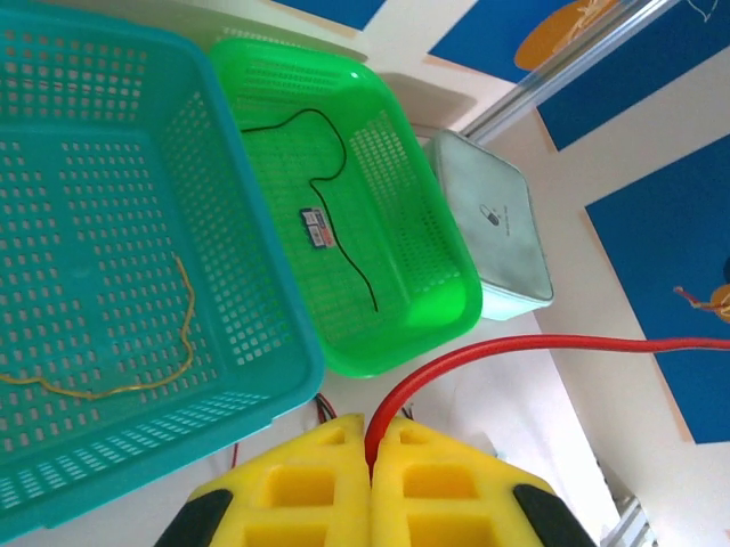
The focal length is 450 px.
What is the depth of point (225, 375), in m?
0.416
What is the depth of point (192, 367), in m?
0.403
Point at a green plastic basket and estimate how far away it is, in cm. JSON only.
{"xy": [383, 205], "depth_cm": 61.2}
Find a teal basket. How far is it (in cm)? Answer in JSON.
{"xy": [126, 173], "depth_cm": 43.5}
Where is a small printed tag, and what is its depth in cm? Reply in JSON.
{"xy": [313, 217], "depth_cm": 55.4}
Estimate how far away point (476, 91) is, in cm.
78.7
